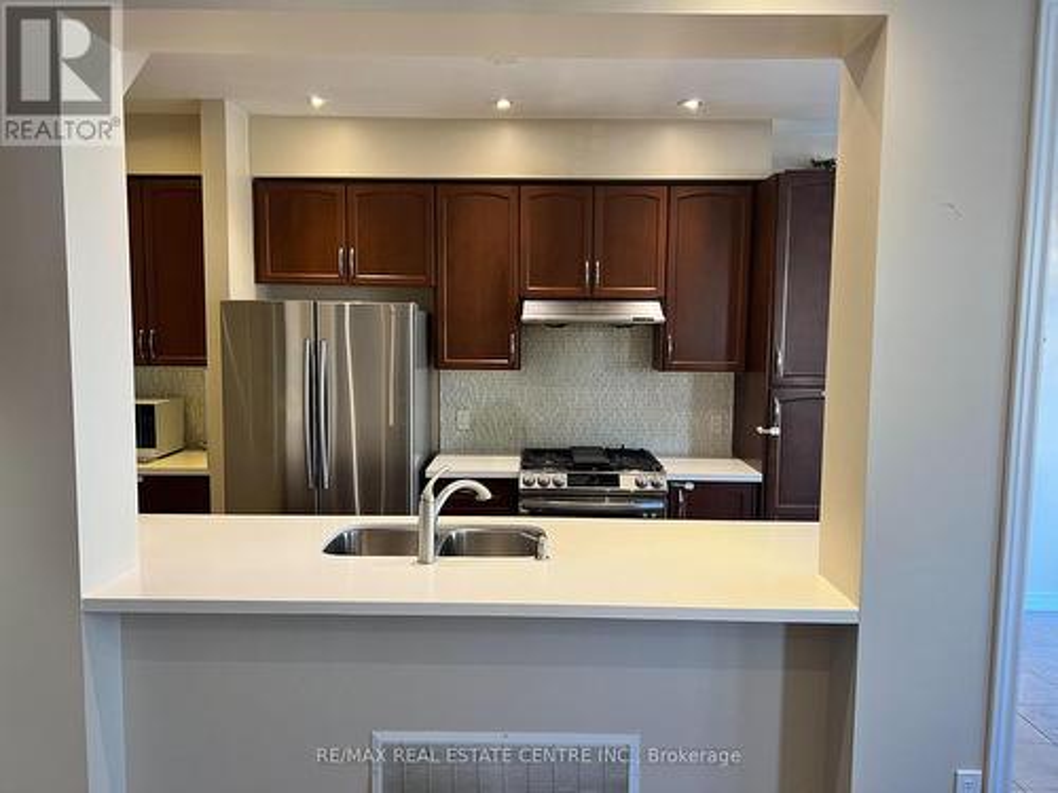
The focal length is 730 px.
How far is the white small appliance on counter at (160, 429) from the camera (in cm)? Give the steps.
Edge pixels: (159, 398), (159, 458)
Physical size ≈ 31.9 cm
Size in the image = 458 − 398 = 60 px
Depth = focal length × physical size / size in the image = 730 × 31.9 / 60 = 388.1 cm
